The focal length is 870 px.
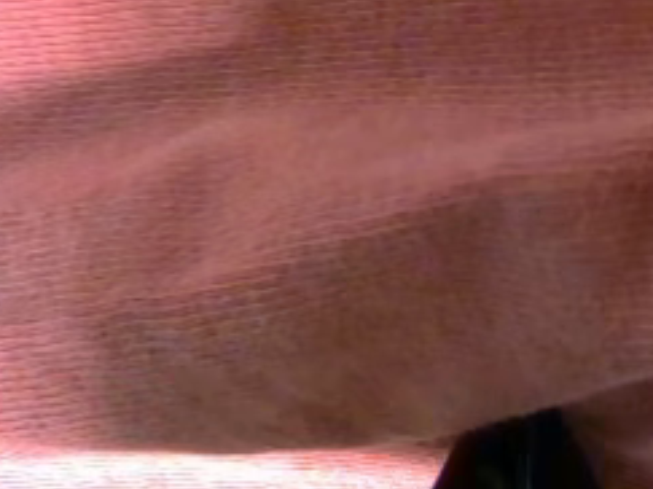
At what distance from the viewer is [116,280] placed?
96 mm

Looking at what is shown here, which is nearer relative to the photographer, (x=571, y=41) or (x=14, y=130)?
(x=571, y=41)

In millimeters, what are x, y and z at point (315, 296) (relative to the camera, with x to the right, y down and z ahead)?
(-1, 5, 89)

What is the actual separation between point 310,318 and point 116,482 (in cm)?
4.0

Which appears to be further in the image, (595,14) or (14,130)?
(14,130)

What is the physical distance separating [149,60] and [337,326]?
3.5 centimetres

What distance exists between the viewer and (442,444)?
0.330ft

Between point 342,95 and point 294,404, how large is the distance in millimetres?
33

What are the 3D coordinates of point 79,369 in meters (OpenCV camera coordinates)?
(-0.024, 0.013, 0.098)

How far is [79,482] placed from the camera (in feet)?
0.379

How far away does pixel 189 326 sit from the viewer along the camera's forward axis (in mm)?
93

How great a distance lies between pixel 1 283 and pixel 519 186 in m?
0.056

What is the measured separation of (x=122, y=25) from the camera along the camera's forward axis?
0.315 ft

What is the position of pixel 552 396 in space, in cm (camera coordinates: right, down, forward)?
(2.3, 1.5, 8.7)

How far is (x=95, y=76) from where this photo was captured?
99 mm

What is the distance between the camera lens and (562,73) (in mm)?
84

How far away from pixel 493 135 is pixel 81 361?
0.048m

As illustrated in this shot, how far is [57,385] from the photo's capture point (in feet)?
0.327

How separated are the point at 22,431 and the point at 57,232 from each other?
0.022 metres

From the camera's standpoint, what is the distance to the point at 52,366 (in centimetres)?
9.9

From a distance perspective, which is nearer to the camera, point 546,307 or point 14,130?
point 546,307
